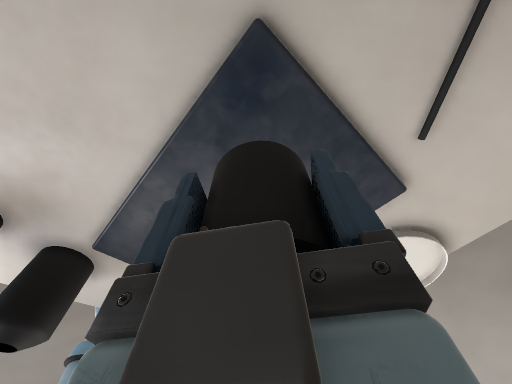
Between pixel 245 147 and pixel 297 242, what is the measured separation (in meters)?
0.091

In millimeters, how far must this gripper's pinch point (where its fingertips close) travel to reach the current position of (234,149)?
30

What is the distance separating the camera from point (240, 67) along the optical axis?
27.6cm

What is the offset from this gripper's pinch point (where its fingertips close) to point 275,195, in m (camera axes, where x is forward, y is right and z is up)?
(-0.042, 0.010, -0.011)

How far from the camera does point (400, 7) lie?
25.5cm

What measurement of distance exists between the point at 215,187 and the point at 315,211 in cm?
6.4

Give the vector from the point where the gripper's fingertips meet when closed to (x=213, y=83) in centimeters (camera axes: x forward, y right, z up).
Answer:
(12.9, -5.4, 12.9)

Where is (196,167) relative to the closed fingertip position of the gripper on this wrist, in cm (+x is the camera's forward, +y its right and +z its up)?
(20.1, -9.4, 3.0)

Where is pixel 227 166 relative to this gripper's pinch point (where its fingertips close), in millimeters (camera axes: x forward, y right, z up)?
(-4, -19, 8)

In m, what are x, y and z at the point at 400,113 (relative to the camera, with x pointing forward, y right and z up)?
(0.327, 0.209, 0.114)

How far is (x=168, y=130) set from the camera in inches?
13.24

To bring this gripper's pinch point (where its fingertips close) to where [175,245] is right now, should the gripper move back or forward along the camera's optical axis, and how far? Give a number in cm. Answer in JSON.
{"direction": "back", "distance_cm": 10.2}

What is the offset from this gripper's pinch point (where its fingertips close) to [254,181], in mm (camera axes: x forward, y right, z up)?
(-31, -1, -3)

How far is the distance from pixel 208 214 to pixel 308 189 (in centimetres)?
6.2

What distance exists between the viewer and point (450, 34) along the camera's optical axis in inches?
10.68

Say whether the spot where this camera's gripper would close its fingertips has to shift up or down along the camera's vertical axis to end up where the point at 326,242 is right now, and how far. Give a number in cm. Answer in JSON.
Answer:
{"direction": "down", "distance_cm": 3.3}

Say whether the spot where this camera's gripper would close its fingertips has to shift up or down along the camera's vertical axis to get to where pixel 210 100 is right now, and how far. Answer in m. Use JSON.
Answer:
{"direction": "up", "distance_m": 0.112}

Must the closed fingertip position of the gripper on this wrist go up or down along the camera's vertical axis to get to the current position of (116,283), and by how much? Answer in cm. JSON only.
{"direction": "down", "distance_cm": 4.1}

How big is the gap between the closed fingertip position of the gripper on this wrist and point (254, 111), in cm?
18.1

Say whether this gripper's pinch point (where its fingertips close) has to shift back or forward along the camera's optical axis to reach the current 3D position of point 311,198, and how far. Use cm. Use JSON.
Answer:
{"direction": "back", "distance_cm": 2.7}
